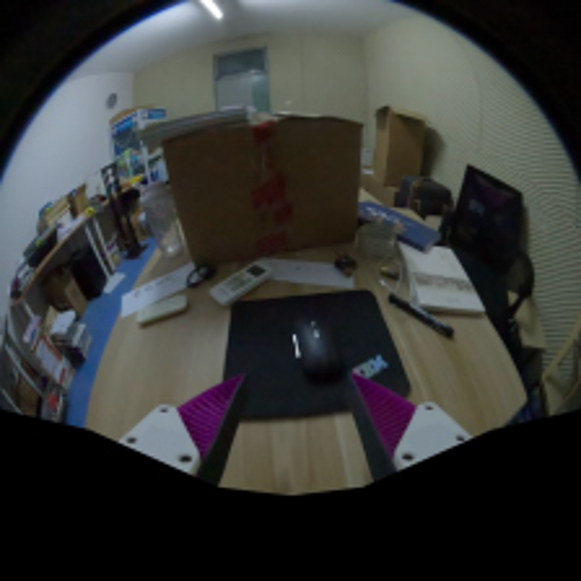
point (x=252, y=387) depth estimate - 11 inches.
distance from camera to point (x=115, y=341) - 14 inches.
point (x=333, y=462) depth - 8 inches.
